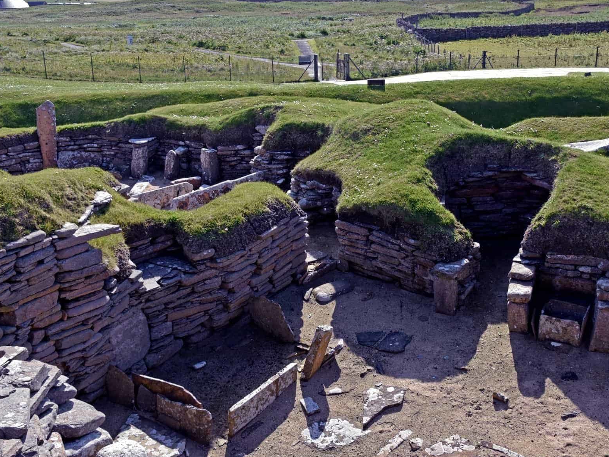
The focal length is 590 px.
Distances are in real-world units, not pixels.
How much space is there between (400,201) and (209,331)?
4680mm

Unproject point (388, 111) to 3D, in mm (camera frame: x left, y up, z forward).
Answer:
(-2318, 3212, 16124)

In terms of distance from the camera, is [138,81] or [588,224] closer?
[588,224]

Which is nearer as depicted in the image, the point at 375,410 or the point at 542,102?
the point at 375,410

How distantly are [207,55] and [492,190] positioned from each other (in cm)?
3461

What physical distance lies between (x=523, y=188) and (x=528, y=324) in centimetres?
425

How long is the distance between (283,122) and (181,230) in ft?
24.5

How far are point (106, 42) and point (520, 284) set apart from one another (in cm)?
4994

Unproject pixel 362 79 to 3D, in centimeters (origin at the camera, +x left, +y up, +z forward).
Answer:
(-293, 751, 2955)

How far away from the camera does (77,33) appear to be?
5964cm

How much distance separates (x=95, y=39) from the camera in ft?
177

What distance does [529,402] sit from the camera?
30.0 ft

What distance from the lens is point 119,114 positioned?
22.5 m

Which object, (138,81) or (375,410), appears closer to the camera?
(375,410)

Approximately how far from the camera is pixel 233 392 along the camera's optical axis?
9.58 m

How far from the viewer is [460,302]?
11654 mm

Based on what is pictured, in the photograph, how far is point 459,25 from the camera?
60.2 metres

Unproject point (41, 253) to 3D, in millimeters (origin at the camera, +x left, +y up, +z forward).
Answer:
(3819, -364, 8534)

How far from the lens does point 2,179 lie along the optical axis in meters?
10.4

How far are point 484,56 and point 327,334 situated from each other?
1054 inches

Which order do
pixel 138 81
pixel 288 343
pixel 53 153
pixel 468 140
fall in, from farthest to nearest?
pixel 138 81, pixel 53 153, pixel 468 140, pixel 288 343

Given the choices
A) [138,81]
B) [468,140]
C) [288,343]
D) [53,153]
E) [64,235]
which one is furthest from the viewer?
[138,81]

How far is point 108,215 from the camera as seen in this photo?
33.6ft
